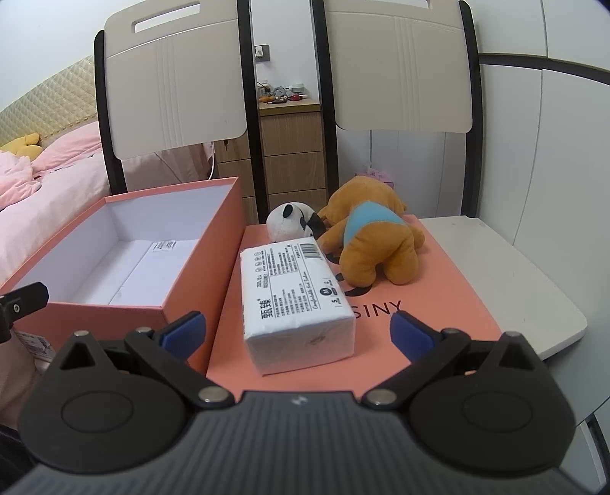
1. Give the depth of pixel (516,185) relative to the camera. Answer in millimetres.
Roughly 402 mm.
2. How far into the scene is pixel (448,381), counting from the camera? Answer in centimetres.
Roughly 5.6 cm.
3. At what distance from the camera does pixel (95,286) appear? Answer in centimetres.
Roughly 40.6 cm.
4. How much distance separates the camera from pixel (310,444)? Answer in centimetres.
Roughly 4.3 cm.
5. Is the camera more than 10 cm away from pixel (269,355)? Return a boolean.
True
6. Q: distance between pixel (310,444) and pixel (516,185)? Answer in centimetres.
Roughly 56.2 cm.
